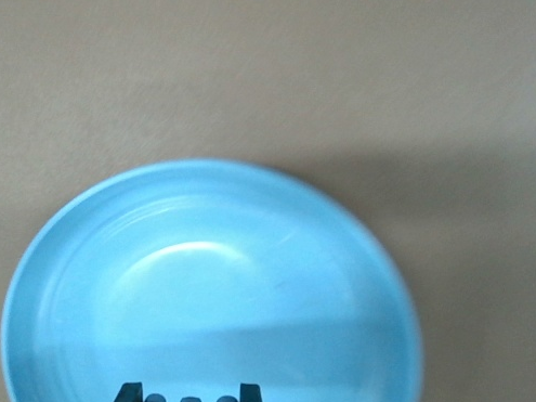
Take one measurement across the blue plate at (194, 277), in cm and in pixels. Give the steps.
True span: about 18.6 cm
Edge pixels: (5, 302), (413, 312)
Span in the image = sqrt((413 - 5)^2 + (312 - 302)^2) = 408 px
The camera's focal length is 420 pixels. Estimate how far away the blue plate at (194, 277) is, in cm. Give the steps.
Distance from the camera = focal length * true span / span in the image = 420 * 18.6 / 408 = 19.1 cm
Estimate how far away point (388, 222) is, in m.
0.197
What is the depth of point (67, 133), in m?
0.204
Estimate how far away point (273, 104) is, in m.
0.191
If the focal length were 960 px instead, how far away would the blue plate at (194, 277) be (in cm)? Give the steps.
Distance from the camera = focal length * true span / span in the image = 960 * 18.6 / 408 = 43.8 cm
